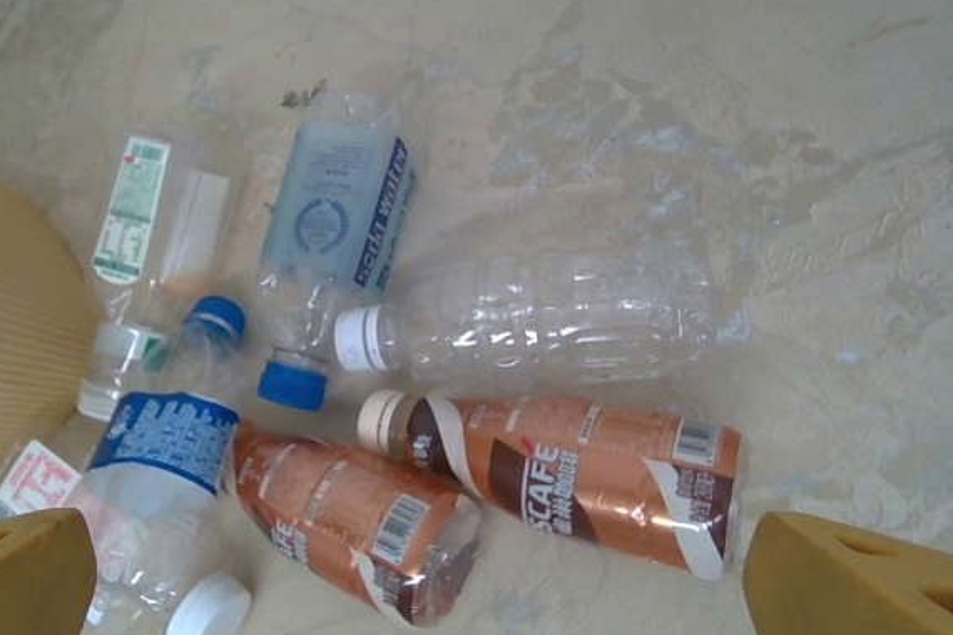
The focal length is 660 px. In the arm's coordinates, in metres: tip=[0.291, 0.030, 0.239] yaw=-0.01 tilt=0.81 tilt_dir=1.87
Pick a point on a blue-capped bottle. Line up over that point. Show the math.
Blue-capped bottle: pixel (330, 243)
Where the gripper would land: (561, 519)
Offset right in the image ~ -0.099 m
Offset up in the image ~ 0.125 m
Image right, in the arm's axes = (cos(yaw), sin(yaw)) = (cos(-0.01), sin(-0.01)) = (1.000, -0.010)
Image up, in the arm's axes = (-sin(yaw), cos(yaw)) = (0.010, 1.000)
Move = offset right * image right + offset up * image up = -0.099 * (1.000, -0.010) + 0.125 * (0.010, 1.000) = (-0.098, 0.126) m
Target = tip + move = (0.291, 0.030) + (-0.098, 0.126) = (0.193, 0.156) m
Length of the move = sqrt((-0.098)**2 + 0.126**2) = 0.160 m
Lined up to begin with (within 0.02 m)? 0.160 >= 0.02, so no
